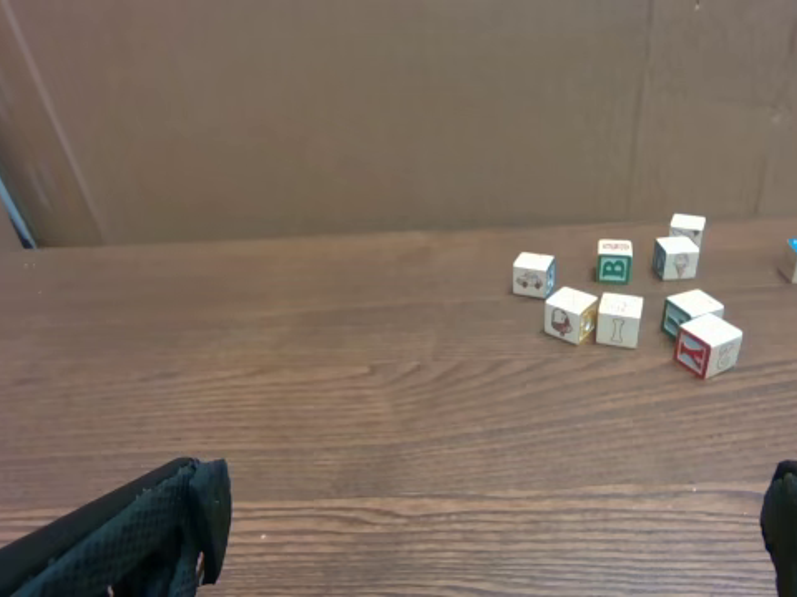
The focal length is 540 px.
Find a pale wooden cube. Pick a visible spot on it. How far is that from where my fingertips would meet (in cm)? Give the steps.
Where the fingertips would meet: at (469, 490), depth ≈ 9.5 cm
Pale wooden cube: at (711, 339), depth ≈ 36.0 cm
Forward = object depth − fingertip depth = 36.0 − 9.5 = 26.5 cm
Right of the fingertips ≈ 15.9 cm
Down from the fingertips ≈ -0.8 cm
Distance = √(forward² + right² + down²) = √(26.5² + 15.9² + (-0.8)²) = 30.9 cm
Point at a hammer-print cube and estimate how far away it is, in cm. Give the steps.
Pixel: (693, 304)
Edges: (662, 321), (712, 299)
Size in pixels = √((712 − 662)² + (321 − 299)²) = 55 px
Actual size ≈ 3.9 cm
Distance from the camera = focal length × actual size ÷ size in pixels = 540 × 3.9 ÷ 55 = 38.3 cm
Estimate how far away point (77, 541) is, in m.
0.064
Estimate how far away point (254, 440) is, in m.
0.340
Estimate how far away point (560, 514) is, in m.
0.282
